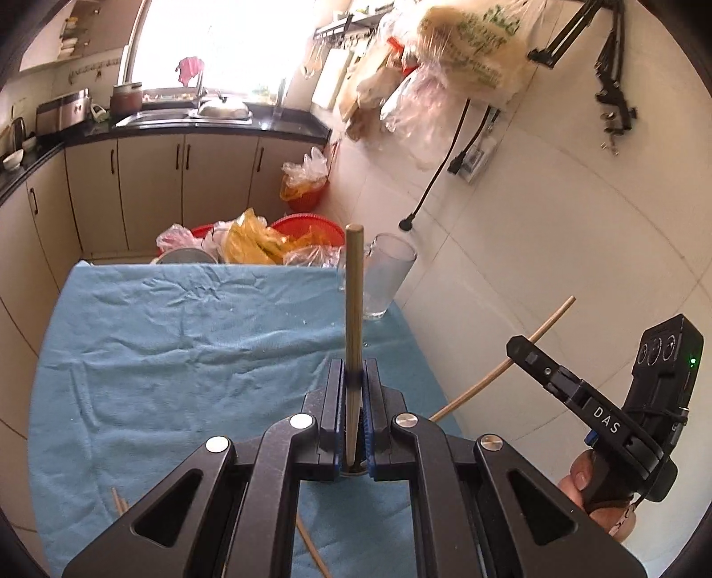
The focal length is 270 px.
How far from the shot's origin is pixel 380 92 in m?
0.66

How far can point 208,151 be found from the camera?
1026 mm

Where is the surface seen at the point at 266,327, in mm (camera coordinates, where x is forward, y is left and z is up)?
(434, 144, -51)

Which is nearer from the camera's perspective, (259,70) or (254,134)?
(254,134)

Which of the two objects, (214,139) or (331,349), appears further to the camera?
(214,139)

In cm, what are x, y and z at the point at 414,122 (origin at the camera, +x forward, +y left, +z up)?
(52.6, -13.8, 40.1)

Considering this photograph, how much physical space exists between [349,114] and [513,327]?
0.83m

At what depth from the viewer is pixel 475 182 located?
0.51 metres

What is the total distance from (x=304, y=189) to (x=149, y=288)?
89.0 centimetres

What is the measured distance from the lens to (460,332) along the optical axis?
22.47 inches

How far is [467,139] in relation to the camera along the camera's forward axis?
1.627ft

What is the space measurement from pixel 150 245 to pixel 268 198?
75.0 cm

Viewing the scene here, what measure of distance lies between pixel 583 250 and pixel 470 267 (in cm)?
25.4

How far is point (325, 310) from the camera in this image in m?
0.51

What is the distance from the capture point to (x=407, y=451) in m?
0.07

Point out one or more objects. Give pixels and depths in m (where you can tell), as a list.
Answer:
- round light-wood chopstick (355, 311)
- wrinkled blue terry cloth (178, 356): 0.335 m

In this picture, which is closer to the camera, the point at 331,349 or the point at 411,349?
the point at 331,349

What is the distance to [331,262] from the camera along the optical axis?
0.83 metres
